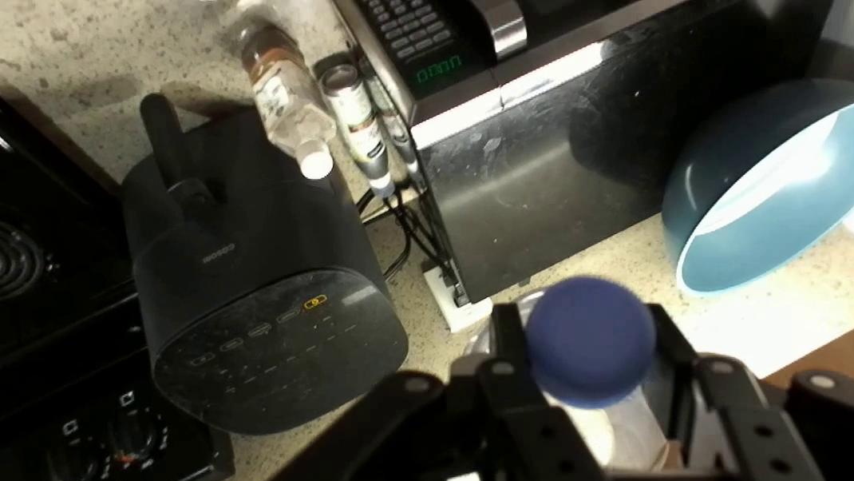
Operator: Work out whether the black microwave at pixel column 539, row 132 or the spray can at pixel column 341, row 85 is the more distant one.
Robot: The spray can
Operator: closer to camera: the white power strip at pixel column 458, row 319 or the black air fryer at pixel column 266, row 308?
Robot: The black air fryer
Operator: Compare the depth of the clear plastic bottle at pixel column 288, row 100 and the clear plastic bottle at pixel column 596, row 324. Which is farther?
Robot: The clear plastic bottle at pixel column 288, row 100
